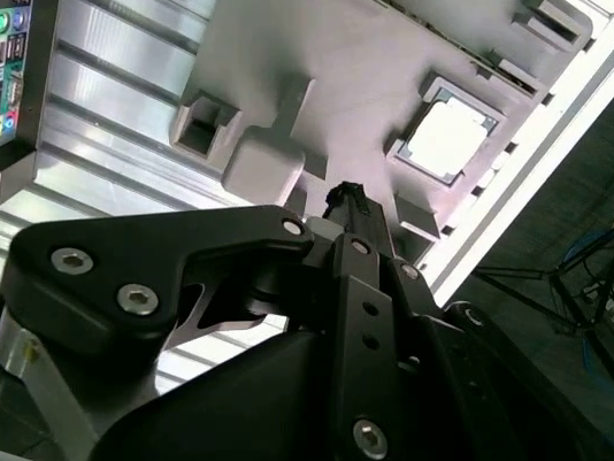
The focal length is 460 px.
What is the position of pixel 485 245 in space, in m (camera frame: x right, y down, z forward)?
(0.148, 0.012, 0.372)

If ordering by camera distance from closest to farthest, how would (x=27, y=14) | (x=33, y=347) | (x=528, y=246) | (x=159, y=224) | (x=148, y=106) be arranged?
1. (x=33, y=347)
2. (x=159, y=224)
3. (x=27, y=14)
4. (x=148, y=106)
5. (x=528, y=246)

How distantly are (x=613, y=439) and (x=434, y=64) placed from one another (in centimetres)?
203.0

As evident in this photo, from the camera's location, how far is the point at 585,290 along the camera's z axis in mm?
1321

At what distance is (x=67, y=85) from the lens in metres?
0.330

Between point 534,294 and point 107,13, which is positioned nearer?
point 107,13

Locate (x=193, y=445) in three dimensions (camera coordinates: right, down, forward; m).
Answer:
(-0.015, 0.029, 0.060)

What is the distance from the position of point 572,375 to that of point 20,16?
70.70 inches

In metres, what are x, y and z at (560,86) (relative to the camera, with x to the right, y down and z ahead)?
(0.173, -0.098, 0.305)

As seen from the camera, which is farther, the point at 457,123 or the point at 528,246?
the point at 528,246

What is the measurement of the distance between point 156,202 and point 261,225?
0.929ft

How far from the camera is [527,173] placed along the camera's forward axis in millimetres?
338

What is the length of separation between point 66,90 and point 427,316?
0.325 meters

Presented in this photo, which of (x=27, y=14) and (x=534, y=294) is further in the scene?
(x=534, y=294)

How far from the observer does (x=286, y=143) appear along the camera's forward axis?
7.85 inches

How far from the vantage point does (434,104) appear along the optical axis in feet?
0.977

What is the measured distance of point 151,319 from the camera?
2.93 inches

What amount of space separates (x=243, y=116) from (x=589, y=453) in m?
0.290

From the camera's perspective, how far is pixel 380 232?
147 millimetres

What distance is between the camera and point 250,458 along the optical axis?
0.203ft

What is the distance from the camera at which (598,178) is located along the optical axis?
1.199 metres

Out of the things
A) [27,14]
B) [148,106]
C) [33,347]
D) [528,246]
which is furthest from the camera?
[528,246]

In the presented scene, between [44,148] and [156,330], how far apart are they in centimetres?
34.4
